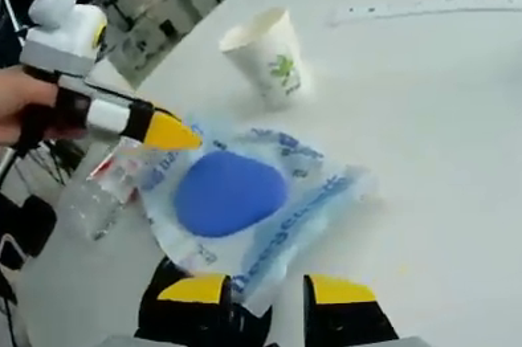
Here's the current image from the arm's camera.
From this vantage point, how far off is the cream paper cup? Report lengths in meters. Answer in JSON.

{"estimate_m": 0.223}

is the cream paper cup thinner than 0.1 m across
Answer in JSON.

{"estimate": true}

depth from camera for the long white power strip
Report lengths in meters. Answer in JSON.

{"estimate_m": 0.310}

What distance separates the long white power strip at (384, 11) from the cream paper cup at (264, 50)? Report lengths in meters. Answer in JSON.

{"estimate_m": 0.207}

